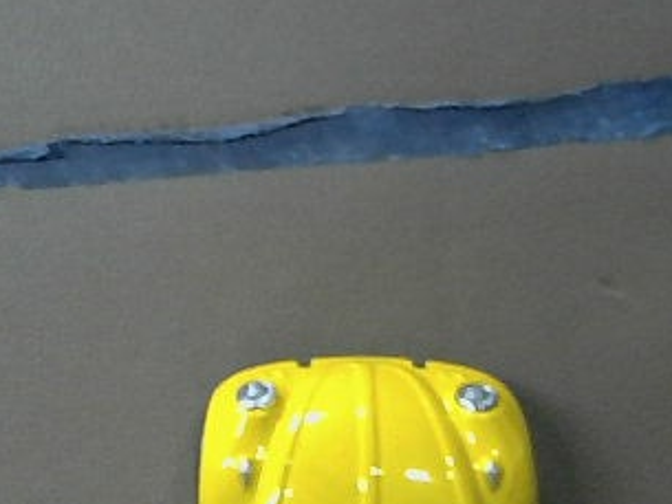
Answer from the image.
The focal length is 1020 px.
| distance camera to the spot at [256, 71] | 16.8 centimeters |
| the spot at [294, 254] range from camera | 16.7 centimeters |
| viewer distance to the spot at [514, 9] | 16.8 centimeters |
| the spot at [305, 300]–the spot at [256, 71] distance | 3.9 centimeters |
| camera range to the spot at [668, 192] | 16.7 centimeters |
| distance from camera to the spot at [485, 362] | 16.7 centimeters |
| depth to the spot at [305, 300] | 16.7 centimeters |
